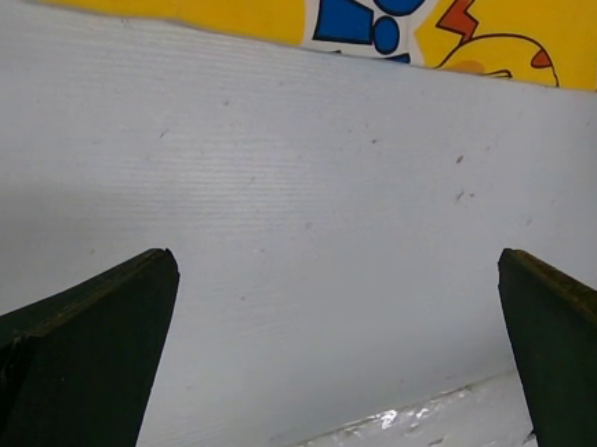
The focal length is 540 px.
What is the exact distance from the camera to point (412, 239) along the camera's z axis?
0.33 metres

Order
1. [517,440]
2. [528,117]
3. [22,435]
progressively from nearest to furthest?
[22,435] → [528,117] → [517,440]

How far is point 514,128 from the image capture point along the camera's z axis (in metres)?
0.33

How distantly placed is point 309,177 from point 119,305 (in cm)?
16.5

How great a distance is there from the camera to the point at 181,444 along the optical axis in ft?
1.04

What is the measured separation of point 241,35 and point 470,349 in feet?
1.07

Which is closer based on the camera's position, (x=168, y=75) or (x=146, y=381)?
(x=146, y=381)

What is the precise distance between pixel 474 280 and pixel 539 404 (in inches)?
11.25

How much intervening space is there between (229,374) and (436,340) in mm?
168

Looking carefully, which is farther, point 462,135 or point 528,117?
point 528,117

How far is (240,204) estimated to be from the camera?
0.26 meters

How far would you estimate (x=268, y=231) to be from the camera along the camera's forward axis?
0.28 m

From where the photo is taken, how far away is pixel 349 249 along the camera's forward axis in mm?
311

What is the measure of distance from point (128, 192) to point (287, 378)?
0.537 feet

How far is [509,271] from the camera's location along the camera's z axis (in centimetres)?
13.7

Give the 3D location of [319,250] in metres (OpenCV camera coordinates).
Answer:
(0.012, 0.015, 0.300)

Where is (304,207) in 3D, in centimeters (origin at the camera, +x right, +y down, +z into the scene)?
(0.3, -0.8, 28.1)

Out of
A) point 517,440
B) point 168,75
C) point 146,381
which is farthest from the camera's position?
point 517,440

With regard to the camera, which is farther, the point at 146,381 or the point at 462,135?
the point at 462,135

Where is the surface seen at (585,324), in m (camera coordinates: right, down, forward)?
(0.051, 0.018, 0.091)

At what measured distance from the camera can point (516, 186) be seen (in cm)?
36.4

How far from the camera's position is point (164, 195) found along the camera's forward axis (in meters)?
0.24

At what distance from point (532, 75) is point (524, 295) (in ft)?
0.77
